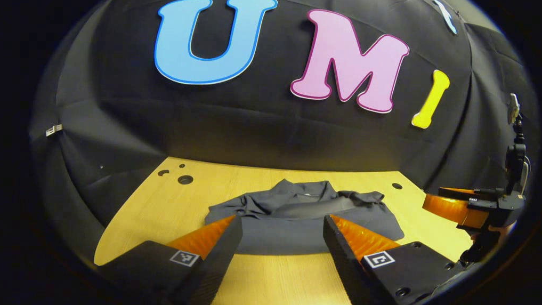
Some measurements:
The spot at (285,263) has a depth from the camera of 29.5 cm.
The direct distance between the spot at (232,207) and the spot at (145,137) works out to 44.7 cm.
The Euclidean distance from the spot at (165,207) to the spot at (285,263) measures 34.6 cm.
The spot at (145,137) has a depth from the camera of 52.6 cm.
